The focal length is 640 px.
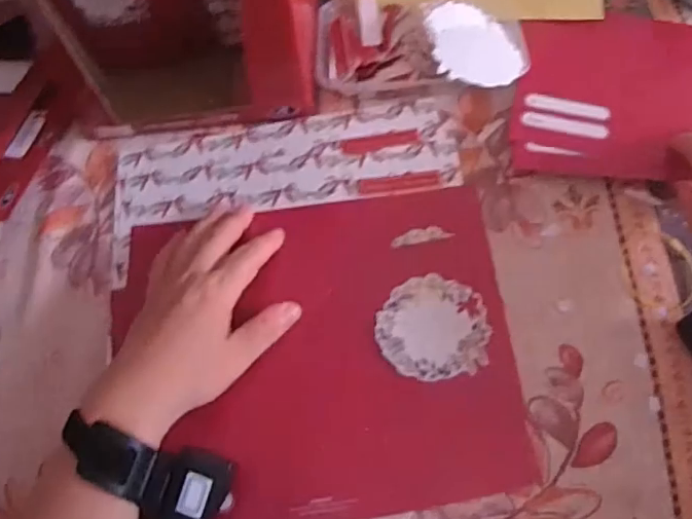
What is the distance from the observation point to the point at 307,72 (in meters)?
0.46

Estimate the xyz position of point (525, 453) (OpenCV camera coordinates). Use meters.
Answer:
(0.102, 0.119, 0.358)

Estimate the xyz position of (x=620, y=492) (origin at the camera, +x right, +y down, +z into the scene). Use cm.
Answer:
(15.7, 14.6, 34.0)

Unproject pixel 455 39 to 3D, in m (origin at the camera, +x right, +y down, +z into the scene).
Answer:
(0.081, -0.169, 0.462)

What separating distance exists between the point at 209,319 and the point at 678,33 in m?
0.47

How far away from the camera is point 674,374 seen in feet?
1.19

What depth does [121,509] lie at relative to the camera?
0.33m

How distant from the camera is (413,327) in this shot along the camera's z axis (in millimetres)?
403

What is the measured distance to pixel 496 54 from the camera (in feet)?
1.50

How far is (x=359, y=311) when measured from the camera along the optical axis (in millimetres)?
413

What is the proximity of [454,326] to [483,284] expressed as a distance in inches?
1.41

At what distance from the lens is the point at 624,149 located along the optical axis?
0.43 m

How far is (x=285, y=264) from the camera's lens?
0.43 m

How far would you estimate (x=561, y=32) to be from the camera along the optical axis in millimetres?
485
